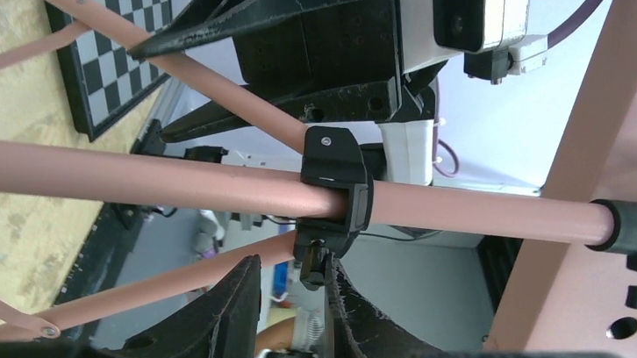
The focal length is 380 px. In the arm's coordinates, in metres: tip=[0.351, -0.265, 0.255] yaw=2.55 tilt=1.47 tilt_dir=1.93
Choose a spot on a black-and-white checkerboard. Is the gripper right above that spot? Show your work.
Black-and-white checkerboard: at (108, 81)
Where the gripper would land: left of the picture
Error right in the picture ~ 0.171 m
Error up in the picture ~ -0.294 m
Picture right, in the arm's axes = (cos(yaw), sin(yaw)) = (cos(2.55), sin(2.55)) = (-0.830, 0.558)
Picture up, in the arm's axes = (-sin(yaw), cos(yaw)) = (-0.558, -0.830)
Move = error right * picture right + error up * picture up = 0.171 * (-0.830, 0.558) + (-0.294) * (-0.558, -0.830) = (0.022, 0.339) m
Goal = tip + move = (0.351, -0.265) + (0.022, 0.339) = (0.373, 0.074) m
Distance to move = sqrt(0.022**2 + 0.339**2) = 0.340 m
Lined up (within 0.02 m)? 0.340 >= 0.02, so no
